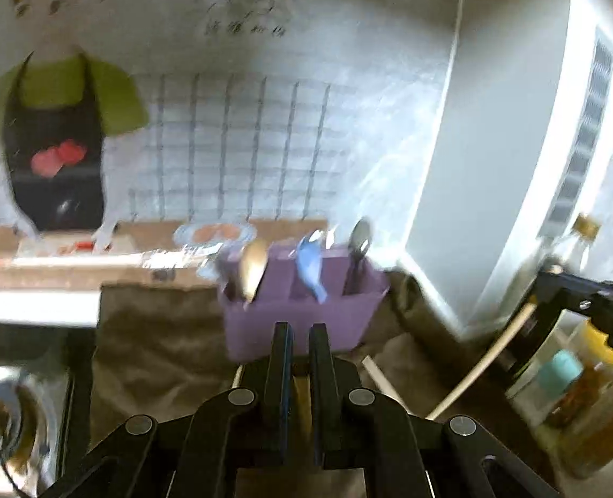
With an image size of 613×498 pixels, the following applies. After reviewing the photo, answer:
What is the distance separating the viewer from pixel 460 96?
0.40 metres

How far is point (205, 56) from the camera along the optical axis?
322 mm

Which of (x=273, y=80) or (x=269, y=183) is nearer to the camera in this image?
(x=273, y=80)

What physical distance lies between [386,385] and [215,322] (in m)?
0.24

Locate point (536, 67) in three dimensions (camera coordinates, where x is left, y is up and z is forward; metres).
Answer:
(-0.262, 0.203, 0.264)

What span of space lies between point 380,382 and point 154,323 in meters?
0.30

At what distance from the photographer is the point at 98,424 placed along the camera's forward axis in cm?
26.0

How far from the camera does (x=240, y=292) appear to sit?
14.86 inches

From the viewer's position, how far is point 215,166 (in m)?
0.40

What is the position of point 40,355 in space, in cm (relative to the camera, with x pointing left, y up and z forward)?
(34.5, -14.0, 30.9)

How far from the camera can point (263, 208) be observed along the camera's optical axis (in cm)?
45.8

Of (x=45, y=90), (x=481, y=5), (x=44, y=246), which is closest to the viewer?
(x=45, y=90)

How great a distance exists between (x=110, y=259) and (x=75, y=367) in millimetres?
170

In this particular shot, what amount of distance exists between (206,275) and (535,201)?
0.46 meters

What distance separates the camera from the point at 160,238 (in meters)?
0.44

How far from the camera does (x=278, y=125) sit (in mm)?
396

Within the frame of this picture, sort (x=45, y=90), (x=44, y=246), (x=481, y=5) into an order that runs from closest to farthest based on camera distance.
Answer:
(x=45, y=90)
(x=481, y=5)
(x=44, y=246)

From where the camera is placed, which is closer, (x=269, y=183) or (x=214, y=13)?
(x=214, y=13)

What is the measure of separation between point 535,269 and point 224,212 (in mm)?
456

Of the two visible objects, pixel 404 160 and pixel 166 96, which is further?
pixel 404 160

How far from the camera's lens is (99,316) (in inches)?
14.63

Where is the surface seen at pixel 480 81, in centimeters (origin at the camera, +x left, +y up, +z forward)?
(-23.4, 22.2, 35.5)

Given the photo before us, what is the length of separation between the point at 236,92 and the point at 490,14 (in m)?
0.36
